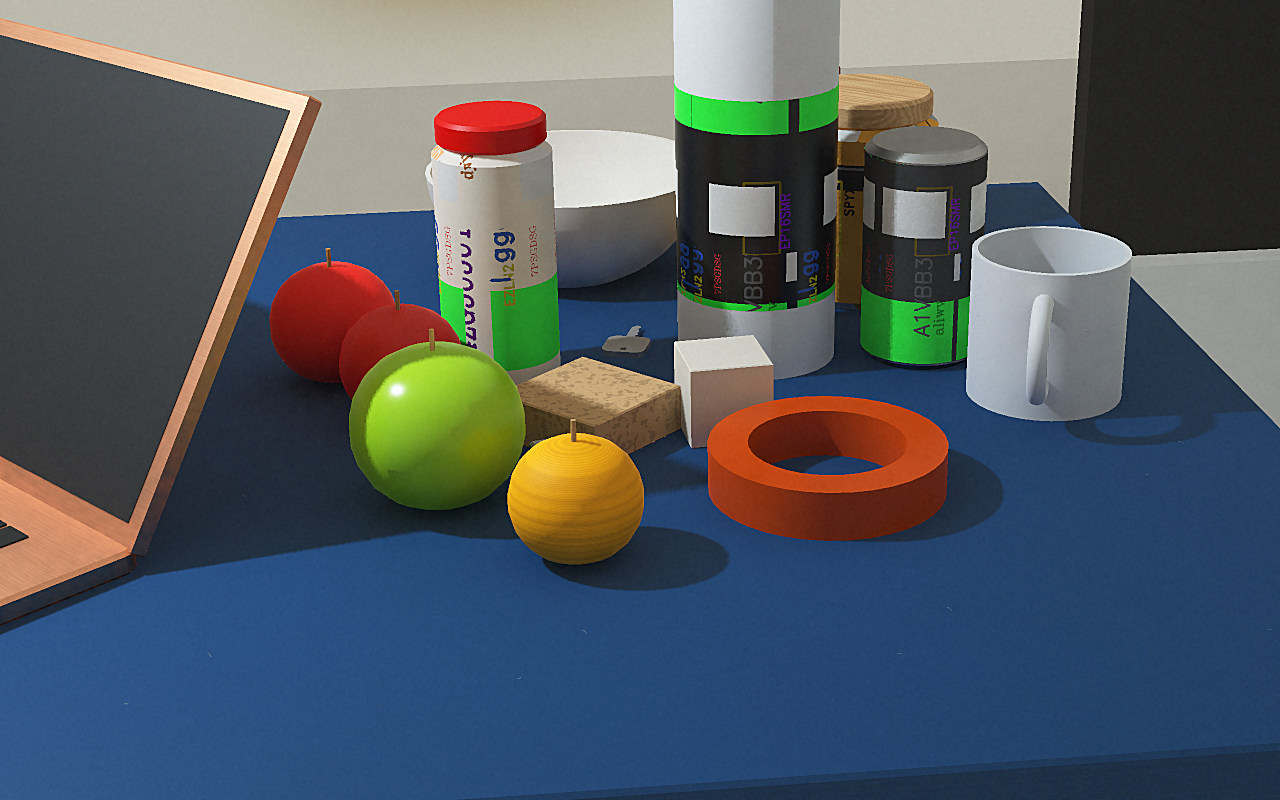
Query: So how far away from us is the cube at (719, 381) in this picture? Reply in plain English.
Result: 99.3 cm from the camera.
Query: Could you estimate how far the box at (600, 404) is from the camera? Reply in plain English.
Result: Looks like 99.6 cm.
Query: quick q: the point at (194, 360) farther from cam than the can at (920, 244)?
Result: No.
